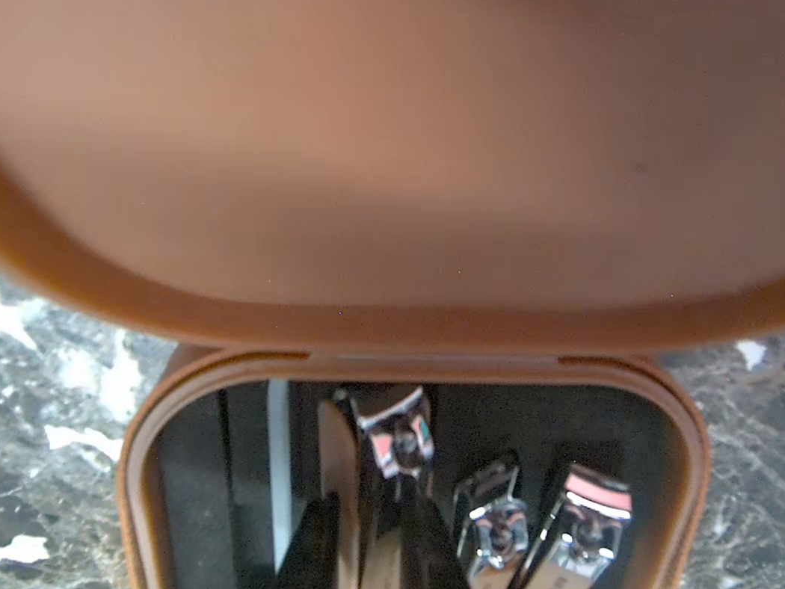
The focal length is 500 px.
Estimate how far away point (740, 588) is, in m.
0.137
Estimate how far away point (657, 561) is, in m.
0.100
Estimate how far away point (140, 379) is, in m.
0.105
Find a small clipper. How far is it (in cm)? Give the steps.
Position in the image: (575, 551)
Edges: (536, 538), (607, 567)
Span in pixels = √((607 − 536)² + (567 − 538)²) = 77 px
Physical span ≈ 1.5 cm
Depth = focal length × physical span / span in pixels = 500 × 1.5 / 77 = 9.7 cm
